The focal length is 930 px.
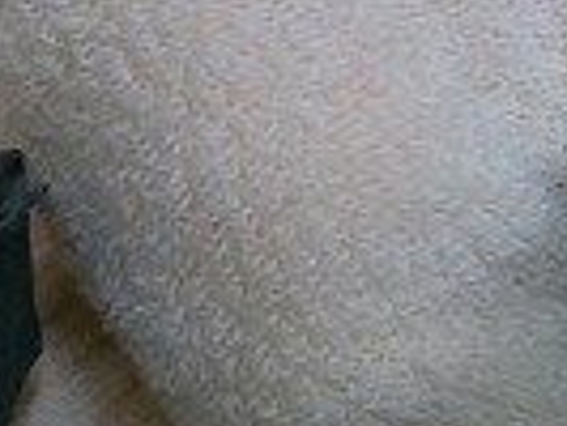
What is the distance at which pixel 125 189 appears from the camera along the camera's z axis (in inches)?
3.46

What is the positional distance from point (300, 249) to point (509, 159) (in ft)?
0.075

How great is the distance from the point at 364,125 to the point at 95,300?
3.2 centimetres

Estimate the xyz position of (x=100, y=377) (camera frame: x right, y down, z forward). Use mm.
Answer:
(-22, 19, 108)

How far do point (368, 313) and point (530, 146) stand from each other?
0.024 metres

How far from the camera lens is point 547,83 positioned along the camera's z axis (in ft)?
0.312

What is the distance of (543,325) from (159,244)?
0.037 metres

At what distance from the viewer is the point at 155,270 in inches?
3.43

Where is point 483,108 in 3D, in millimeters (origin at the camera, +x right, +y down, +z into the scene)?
(20, -10, 93)

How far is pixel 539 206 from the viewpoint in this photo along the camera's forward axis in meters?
0.091

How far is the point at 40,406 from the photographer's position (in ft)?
0.347

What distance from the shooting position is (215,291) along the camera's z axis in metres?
0.085

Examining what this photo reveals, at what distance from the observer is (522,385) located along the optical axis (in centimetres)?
8.6

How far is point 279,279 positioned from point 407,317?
0.012 meters

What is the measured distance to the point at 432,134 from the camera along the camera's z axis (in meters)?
0.090

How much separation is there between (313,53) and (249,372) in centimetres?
3.1

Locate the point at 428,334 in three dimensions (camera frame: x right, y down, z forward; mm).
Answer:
(13, 11, 85)

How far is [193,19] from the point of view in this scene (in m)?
0.089
